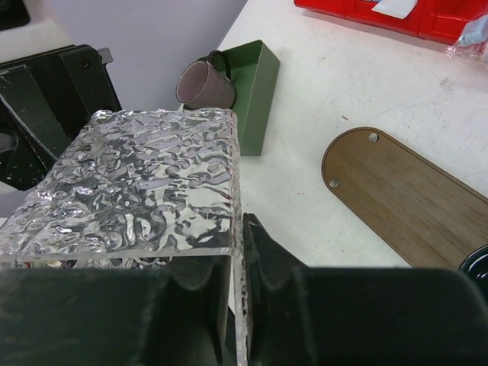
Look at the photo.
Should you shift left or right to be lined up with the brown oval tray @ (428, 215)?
right

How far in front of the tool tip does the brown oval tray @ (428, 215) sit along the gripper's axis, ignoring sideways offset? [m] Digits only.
0.098

